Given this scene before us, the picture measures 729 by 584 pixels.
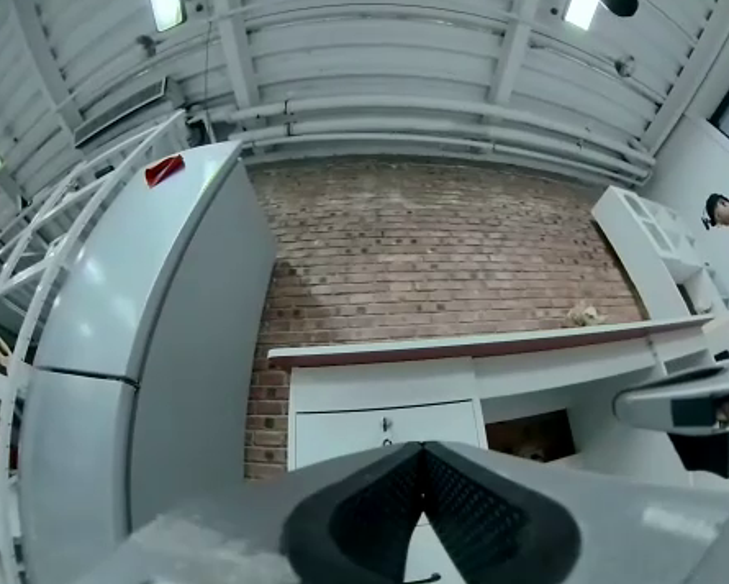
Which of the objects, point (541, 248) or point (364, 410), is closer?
point (364, 410)

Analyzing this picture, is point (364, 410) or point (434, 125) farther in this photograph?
point (434, 125)

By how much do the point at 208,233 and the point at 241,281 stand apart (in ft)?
0.79

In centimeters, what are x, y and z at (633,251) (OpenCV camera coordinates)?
(159.2, -29.7, 96.1)

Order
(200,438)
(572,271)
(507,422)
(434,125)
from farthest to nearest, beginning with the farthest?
(434,125) → (572,271) → (507,422) → (200,438)

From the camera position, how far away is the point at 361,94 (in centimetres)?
175.0

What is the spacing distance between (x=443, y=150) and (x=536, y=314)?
4.858 ft

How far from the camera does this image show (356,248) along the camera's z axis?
4.240 feet

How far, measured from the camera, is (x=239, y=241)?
888mm

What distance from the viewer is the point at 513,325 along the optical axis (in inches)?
38.69

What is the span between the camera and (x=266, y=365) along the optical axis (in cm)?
99.0

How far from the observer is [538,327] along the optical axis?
3.162ft

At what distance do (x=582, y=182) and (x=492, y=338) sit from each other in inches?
96.18

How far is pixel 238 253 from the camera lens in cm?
88.3

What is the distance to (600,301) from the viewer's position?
100.0 centimetres

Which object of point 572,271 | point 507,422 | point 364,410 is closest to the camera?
point 364,410

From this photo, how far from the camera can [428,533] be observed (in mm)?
258

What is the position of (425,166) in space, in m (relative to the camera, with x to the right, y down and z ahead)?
(0.417, -0.938, 1.705)

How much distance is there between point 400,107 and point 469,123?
1.740 ft

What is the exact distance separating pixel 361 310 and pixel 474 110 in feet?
5.25

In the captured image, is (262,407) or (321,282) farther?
(321,282)

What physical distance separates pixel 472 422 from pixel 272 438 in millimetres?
787

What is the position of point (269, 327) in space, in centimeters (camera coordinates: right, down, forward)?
(-42.2, 15.0, 108.5)
